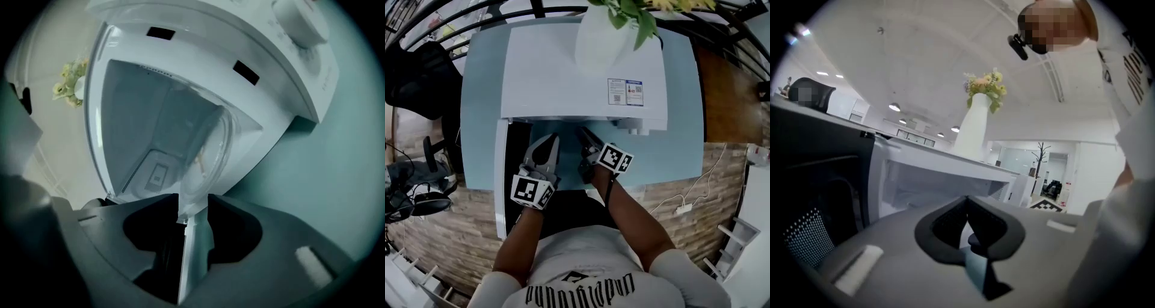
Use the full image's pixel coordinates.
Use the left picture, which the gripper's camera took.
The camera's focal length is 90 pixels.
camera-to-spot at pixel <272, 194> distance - 8.1 centimeters.
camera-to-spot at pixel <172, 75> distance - 6.2 centimeters.
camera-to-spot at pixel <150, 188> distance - 27.4 centimeters.
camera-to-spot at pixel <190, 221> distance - 22.0 centimeters.
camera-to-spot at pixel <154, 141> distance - 38.1 centimeters.
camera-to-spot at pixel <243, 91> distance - 6.4 centimeters.
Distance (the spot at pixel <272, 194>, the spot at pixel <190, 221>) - 22.8 centimeters.
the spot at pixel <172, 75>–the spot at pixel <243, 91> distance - 6.1 centimeters.
